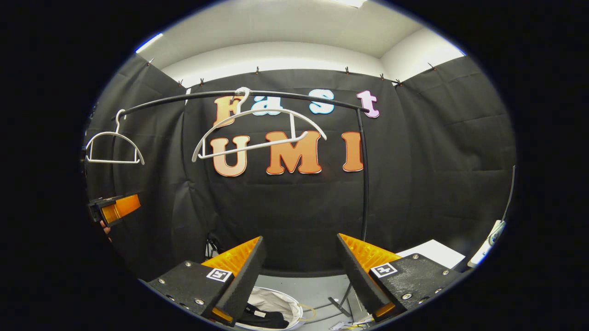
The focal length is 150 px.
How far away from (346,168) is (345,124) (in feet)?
1.235

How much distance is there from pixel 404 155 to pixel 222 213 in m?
1.578

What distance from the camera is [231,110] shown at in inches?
40.26

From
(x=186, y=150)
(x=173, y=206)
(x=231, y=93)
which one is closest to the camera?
(x=231, y=93)

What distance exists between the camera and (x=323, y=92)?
1.038 m

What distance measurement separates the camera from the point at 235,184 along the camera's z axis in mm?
1033

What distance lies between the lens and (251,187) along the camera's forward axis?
102.2cm

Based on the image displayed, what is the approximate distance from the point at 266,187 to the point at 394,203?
1.006 meters

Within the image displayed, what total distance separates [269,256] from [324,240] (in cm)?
47.0

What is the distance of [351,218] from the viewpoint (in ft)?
3.171

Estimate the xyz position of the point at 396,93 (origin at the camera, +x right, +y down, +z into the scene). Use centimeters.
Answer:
(96.7, -82.7, 98.0)

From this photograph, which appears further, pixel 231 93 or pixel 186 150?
pixel 186 150

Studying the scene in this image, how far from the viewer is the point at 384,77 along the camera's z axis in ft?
3.529

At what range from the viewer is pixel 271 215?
99.9cm

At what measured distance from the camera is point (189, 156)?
0.974 m

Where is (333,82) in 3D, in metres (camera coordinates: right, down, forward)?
(0.331, -0.857, 1.039)

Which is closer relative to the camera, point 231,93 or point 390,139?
point 231,93

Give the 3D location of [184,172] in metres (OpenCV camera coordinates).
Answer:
(-0.920, 0.035, 0.966)

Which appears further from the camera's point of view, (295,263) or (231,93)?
(295,263)

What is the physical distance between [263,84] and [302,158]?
2.669 ft

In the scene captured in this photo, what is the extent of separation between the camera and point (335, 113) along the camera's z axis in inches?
40.32

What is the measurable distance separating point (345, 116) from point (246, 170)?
2.892 ft

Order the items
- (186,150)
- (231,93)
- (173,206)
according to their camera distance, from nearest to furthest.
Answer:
(231,93), (173,206), (186,150)
